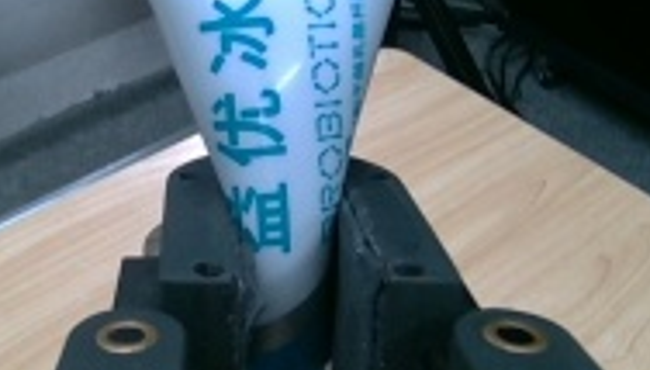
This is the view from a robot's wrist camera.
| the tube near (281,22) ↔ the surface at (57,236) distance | 408 mm |
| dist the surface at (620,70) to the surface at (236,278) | 1508 mm |
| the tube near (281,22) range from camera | 79 mm |
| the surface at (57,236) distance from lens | 450 mm |
